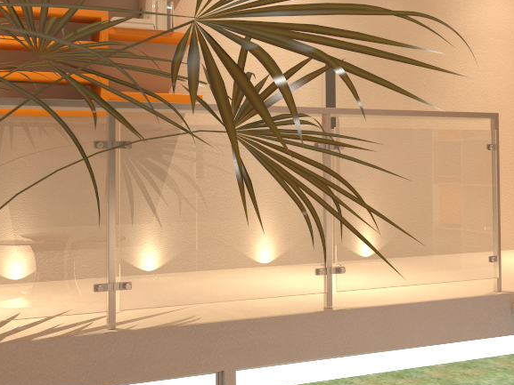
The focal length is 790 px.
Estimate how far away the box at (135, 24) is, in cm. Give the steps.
Endpoints: (110, 19), (154, 22)
Actual size ≈ 24.7 cm
Size in the image = sqrt((154 - 110)^2 + (22 - 19)^2) = 44 px
Depth = focal length * actual size / size in the image = 790 * 24.7 / 44 = 443.5 cm
